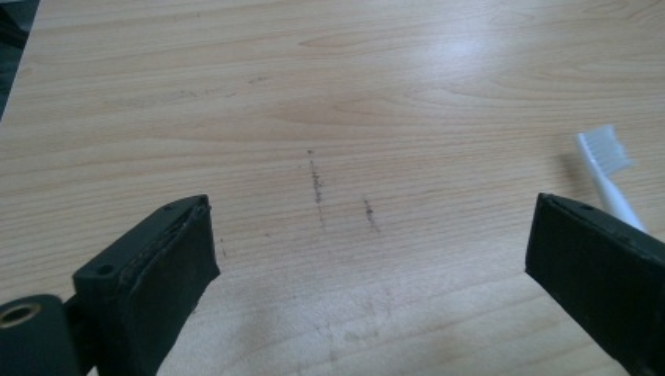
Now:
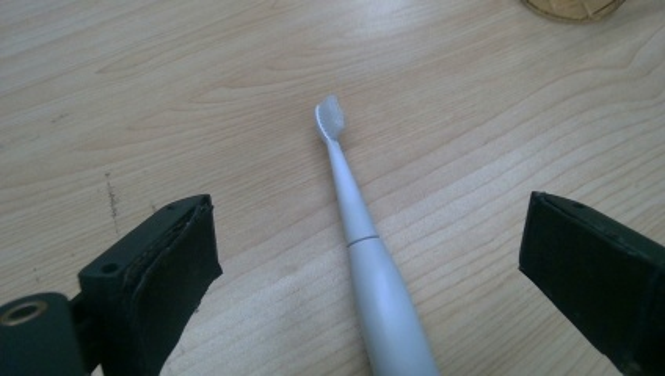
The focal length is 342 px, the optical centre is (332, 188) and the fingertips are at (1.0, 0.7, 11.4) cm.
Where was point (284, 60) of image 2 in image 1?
[511, 77]
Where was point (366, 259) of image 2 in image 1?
out of view
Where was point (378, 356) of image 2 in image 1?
out of view
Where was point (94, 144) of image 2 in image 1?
[296, 116]
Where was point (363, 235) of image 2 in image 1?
out of view
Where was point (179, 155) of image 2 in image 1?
[396, 150]
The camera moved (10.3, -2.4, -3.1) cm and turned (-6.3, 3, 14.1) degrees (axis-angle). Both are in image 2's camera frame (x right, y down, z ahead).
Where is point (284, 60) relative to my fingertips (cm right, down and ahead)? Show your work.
Match in image 1: (511, 77)
Lens distortion: small
With the camera's turn undone = (511, 77) rotated by (6.3, -3, -14.1) degrees = (460, -3)
Shift in x = 460 - 284 = 176 px
Pixels from centre = 460 - 332 = 128 px
Depth = (focal length * move right - pixels from centre * move ahead) / shift = (342 * 10.3 - 128 * (-3.1)) / 176 = (3522.6 - (-396.8)) / 176 = 3919.4 / 176 = 22.3 cm
Right of the camera = (x - centre x) * depth / focal length = (284 - 332) * 22.3 / 342 = -3.1 cm
Down from the camera = (y - centre y) * depth / focal length = (60 - 188) * 22.3 / 342 = -8.3 cm
From the fingertips = (right, down, depth) - fingertips = (-3.1, -8.3, 22.3) - (1.0, 0.7, 11.4) = (-4.1, -9.0, 10.9) cm
Between the fingers? no
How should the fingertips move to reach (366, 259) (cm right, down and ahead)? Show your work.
Match in image 1: out of view, so can't triangulate
Estimated depth ~ 15.0 cm
Right of the camera = (x - centre x) * depth / focal length = (366 - 332) * 15.0 / 342 = 1.5 cm
Down from the camera = (y - centre y) * depth / focal length = (259 - 188) * 15.0 / 342 = 3.1 cm
From the fingertips = (right, down, depth) - fingertips = (1.5, 3.1, 15.0) - (1.0, 0.7, 11.4) = (0.5, 2.4, 3.6) cm
Between the fingers? no
